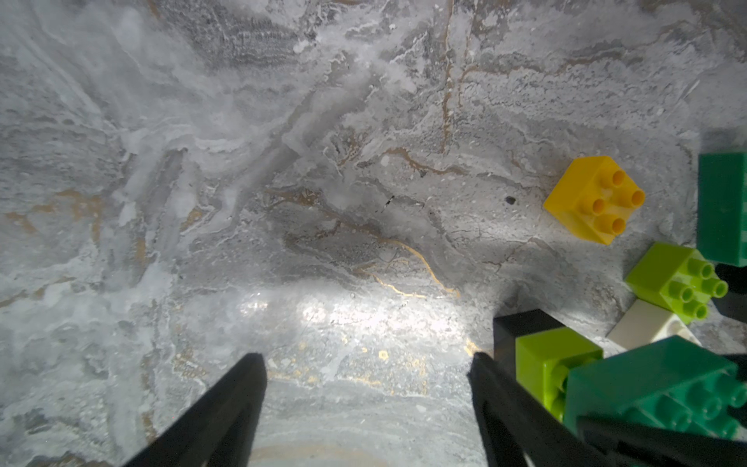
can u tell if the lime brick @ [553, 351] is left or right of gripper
right
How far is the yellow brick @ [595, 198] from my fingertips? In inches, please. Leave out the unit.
5.2
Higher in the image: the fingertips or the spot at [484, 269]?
The spot at [484, 269].
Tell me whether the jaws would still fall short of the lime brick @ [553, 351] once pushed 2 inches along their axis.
Nope.
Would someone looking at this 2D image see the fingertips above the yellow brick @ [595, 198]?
Nope.
